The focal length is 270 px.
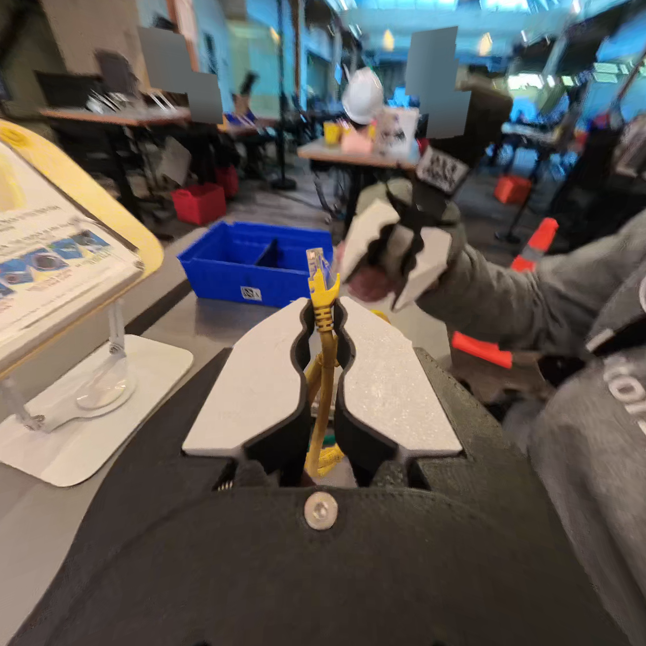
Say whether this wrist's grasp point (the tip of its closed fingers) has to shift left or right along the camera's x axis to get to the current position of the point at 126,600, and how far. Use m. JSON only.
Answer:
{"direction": "left", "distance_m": 0.029}

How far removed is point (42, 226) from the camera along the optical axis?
312 millimetres

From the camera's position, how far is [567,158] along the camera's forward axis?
13.913ft

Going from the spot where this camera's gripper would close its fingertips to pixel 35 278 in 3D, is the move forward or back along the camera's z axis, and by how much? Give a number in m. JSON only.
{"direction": "forward", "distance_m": 0.143}

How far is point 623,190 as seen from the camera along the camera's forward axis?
5.440 feet

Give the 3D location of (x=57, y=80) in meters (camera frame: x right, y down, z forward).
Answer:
(-2.070, -1.886, 2.109)

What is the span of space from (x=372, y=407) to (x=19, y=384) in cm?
59.0

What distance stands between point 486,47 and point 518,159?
2.018 meters

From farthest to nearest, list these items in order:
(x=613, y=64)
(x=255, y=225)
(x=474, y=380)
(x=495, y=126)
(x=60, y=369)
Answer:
(x=613, y=64)
(x=474, y=380)
(x=255, y=225)
(x=60, y=369)
(x=495, y=126)

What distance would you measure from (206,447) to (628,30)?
7.932 metres

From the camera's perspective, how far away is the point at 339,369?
46.2 cm

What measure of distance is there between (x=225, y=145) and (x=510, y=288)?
12.608 feet

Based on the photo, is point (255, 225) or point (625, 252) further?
point (255, 225)

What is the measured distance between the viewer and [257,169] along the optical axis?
379.0 cm

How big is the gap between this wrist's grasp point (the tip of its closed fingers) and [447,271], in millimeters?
239

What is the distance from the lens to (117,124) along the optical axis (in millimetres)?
1945

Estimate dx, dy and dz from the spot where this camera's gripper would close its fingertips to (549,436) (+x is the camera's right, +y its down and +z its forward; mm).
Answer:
(257, 140, 165)

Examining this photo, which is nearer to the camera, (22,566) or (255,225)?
(22,566)

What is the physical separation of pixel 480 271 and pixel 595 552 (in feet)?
0.942

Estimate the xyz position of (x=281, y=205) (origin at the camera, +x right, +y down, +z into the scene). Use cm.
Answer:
(-48.8, -139.3, 321.2)

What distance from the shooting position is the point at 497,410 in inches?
18.46

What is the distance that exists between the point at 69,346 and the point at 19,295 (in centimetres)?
26.1

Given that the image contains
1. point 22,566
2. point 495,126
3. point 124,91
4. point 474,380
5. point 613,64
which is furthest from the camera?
point 613,64

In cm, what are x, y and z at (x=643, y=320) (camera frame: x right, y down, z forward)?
(33.9, -0.2, 28.7)

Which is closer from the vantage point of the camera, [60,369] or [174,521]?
[174,521]

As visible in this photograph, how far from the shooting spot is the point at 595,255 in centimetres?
36.1

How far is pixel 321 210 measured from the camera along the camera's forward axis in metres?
3.152
